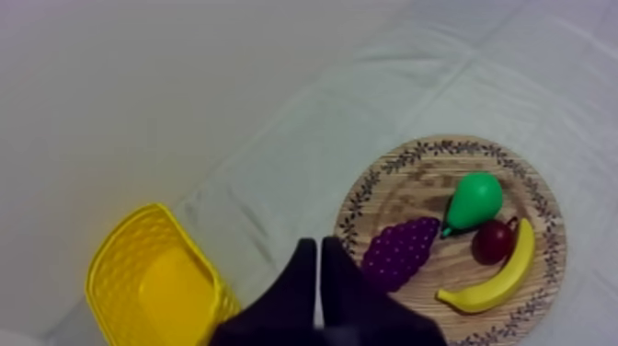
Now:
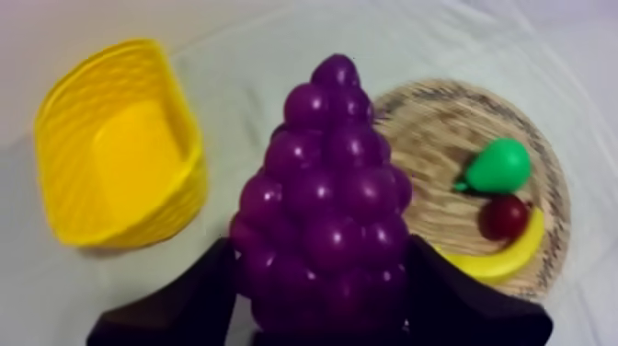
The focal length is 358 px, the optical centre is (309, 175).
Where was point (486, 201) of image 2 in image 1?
[474, 233]
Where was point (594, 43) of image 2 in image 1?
[534, 32]
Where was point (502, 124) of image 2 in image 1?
[469, 158]
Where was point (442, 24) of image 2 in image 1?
[390, 89]
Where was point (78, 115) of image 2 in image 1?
[119, 276]
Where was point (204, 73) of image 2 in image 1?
[209, 211]
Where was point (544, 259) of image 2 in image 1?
[547, 259]
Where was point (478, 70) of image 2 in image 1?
[434, 118]
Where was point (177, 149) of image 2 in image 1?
[209, 284]
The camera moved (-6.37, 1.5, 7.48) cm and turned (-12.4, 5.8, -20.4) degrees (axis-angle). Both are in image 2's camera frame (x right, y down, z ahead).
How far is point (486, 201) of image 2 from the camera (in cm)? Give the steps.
Match in image 1: (474, 233)
Lens distortion: too large to triangulate
Estimated depth ≈ 40.5 cm
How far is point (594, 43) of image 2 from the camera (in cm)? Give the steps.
Match in image 1: (534, 32)
Lens distortion: too large to triangulate
Estimated depth ≈ 50.8 cm
